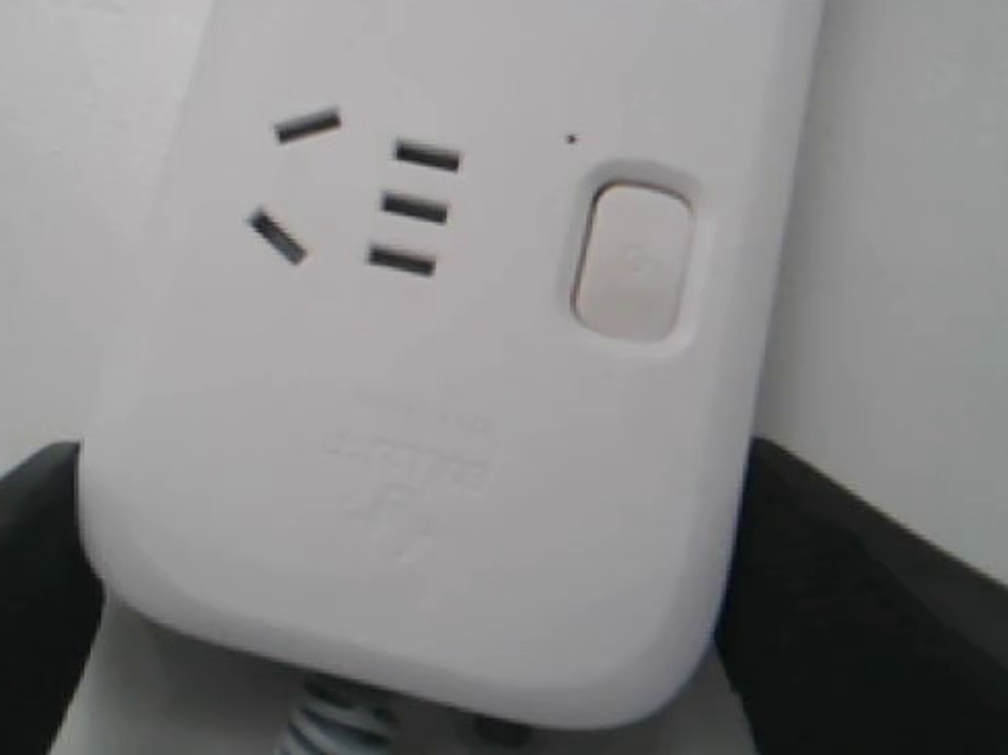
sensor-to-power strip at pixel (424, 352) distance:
4.2 inches
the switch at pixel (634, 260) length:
0.7 inches
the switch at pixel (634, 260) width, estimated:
0.5 inches
